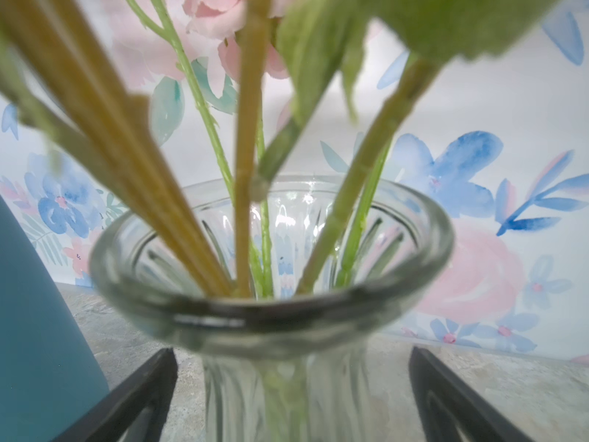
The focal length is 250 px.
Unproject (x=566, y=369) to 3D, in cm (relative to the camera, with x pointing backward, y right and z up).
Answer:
(-25.7, 27.9, -14.3)

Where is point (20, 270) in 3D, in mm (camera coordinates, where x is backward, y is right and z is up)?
(-169, -189, -32)

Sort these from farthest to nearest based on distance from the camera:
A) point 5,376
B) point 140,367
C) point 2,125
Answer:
point 2,125 > point 5,376 > point 140,367

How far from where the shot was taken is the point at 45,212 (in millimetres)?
423

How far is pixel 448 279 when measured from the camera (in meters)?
0.290

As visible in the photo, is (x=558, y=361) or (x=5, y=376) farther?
(x=558, y=361)

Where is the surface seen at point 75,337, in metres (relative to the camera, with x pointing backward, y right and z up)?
(-0.210, -0.187, -0.093)

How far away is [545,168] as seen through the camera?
0.761ft

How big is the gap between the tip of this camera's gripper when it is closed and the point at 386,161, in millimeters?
226

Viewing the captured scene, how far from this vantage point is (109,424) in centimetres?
6.2

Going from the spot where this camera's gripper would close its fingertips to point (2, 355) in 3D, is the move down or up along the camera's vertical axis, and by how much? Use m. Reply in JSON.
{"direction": "down", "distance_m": 0.033}

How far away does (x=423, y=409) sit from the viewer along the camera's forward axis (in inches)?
3.36

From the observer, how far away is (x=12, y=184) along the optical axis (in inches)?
16.48

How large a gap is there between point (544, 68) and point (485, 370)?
27.1cm

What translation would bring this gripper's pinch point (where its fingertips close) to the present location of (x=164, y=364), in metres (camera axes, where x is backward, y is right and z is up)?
(0.009, -0.043, 0.004)

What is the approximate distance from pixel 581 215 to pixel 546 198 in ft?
0.109

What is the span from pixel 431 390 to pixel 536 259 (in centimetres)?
27.5

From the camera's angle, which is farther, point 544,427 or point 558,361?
point 558,361

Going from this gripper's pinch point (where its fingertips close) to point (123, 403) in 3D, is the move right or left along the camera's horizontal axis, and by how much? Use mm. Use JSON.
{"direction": "left", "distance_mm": 44}

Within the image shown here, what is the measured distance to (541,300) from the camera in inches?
10.70

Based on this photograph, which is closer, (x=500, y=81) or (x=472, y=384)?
(x=500, y=81)

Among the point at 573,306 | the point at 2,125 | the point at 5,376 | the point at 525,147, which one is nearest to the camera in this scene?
the point at 5,376

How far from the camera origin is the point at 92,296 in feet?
1.323

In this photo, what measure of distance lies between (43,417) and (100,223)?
0.935ft

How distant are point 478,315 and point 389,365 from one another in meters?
0.124

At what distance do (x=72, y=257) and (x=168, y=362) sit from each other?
19.68 inches

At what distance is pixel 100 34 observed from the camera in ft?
0.970
